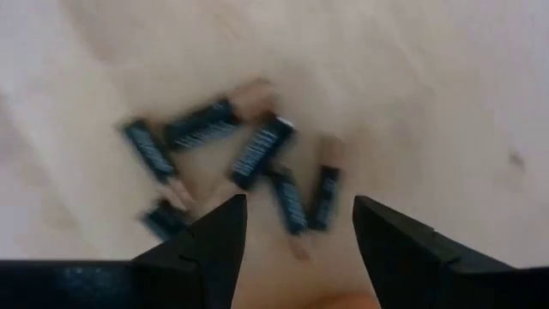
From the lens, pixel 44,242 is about 134 millimeters away.
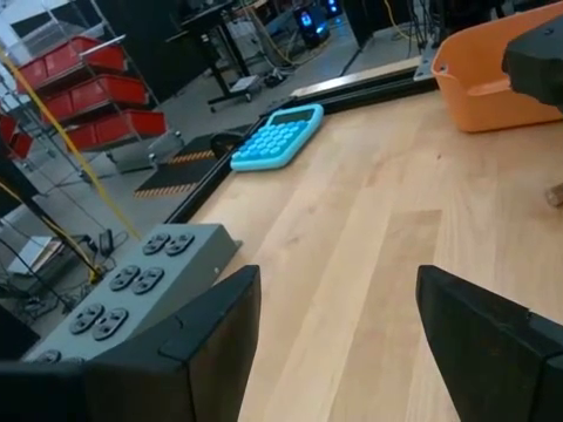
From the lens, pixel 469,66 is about 477 millimeters away.
